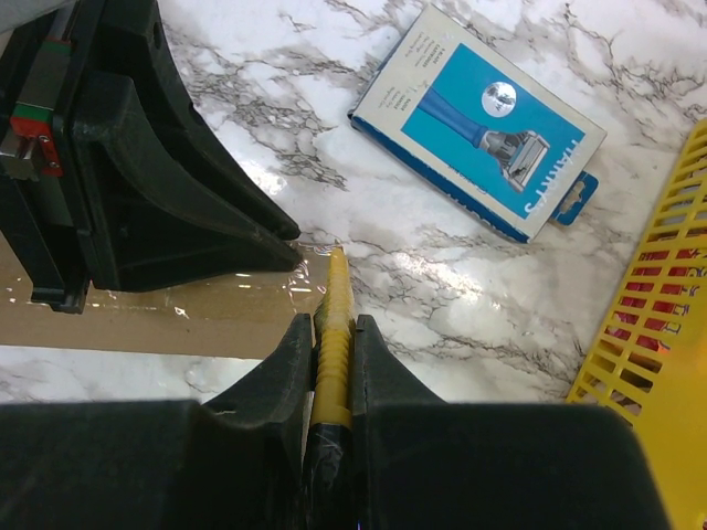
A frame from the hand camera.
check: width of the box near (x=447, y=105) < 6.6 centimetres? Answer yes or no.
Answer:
no
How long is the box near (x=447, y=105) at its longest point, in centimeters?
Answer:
21.2
